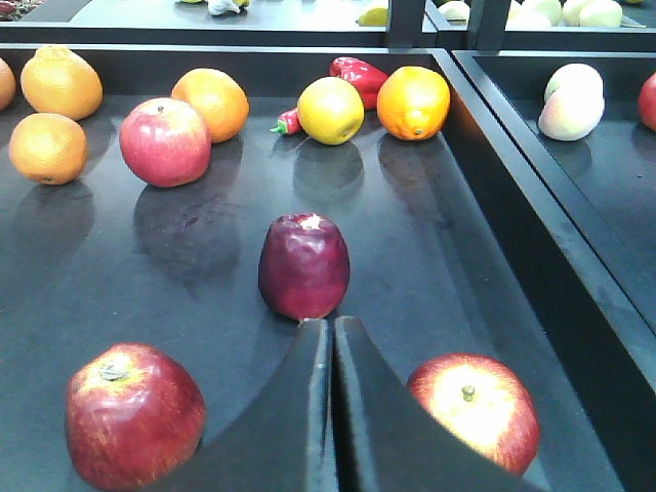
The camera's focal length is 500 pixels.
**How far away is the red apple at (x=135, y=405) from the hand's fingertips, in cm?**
About 19 cm from the red apple at (x=135, y=405).

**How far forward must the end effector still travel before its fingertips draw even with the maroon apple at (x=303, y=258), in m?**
0.24 m along the approach axis.

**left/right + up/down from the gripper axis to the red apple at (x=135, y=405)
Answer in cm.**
You'd move 10 cm to the left and 11 cm down.

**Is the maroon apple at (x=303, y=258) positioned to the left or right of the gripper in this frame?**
The answer is left.

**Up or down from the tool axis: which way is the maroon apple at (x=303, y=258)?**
Go down.

